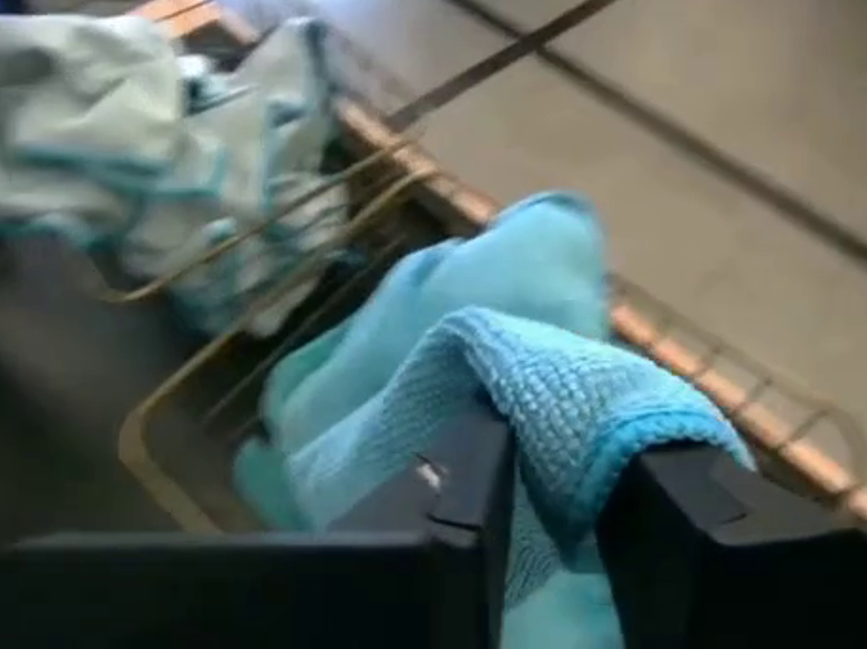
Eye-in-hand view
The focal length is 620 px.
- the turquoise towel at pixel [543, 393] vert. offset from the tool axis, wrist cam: 12 mm up
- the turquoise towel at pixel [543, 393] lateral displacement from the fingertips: 4 mm left
